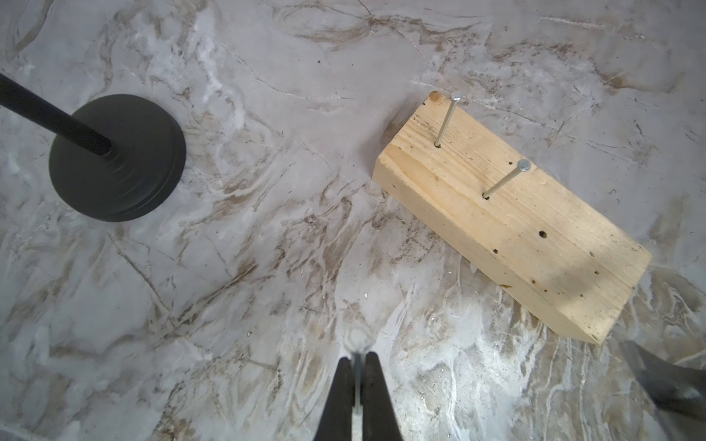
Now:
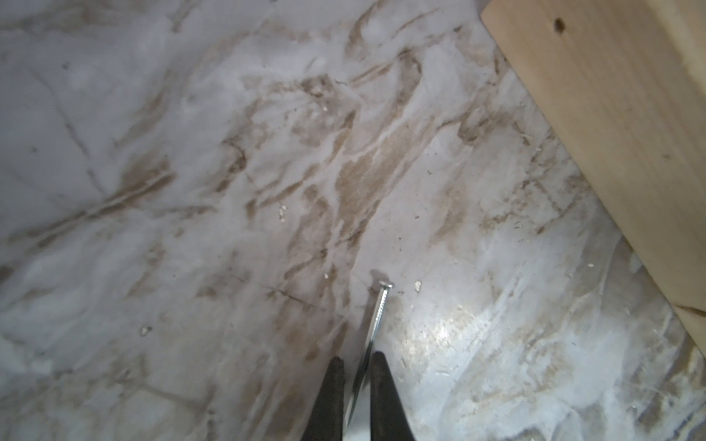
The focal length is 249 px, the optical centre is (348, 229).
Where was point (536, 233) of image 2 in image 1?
[418, 261]
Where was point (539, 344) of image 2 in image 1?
[433, 316]
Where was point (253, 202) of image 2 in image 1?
[289, 270]
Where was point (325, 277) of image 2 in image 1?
[323, 297]
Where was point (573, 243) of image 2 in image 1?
[437, 263]
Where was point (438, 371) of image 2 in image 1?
[383, 336]
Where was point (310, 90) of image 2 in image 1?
[307, 221]
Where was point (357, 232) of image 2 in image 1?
[334, 275]
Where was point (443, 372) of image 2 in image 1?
[386, 337]
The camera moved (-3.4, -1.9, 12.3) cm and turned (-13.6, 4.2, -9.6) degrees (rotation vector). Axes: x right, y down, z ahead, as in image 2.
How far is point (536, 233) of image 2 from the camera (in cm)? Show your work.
Same point in image 1: (418, 261)
Lens distortion: small
Corrected for the turn = (418, 261) rotated by (13.6, -4.2, 9.6) degrees = (397, 211)
Parallax in x = 397 - 536 = -139 px
Pixels from centre = 397 - 348 = 49 px
Depth = (focal length * move right - pixels from centre * move ahead) / parallax = (249 * (-3.4) - 49 * 12.3) / (-139) = (-846.6 - 602.7) / (-139) = -1449.3 / (-139) = 10.4 cm
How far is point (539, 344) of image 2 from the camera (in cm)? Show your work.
Same point in image 1: (433, 316)
Lens distortion: small
Corrected for the turn = (433, 316) rotated by (13.6, -4.2, 9.6) degrees = (399, 263)
Parallax in x = 399 - 539 = -140 px
Pixels from centre = 399 - 348 = 51 px
Depth = (focal length * move right - pixels from centre * move ahead) / parallax = (249 * (-3.4) - 51 * 12.3) / (-140) = (-846.6 - 627.3) / (-140) = -1473.9 / (-140) = 10.5 cm
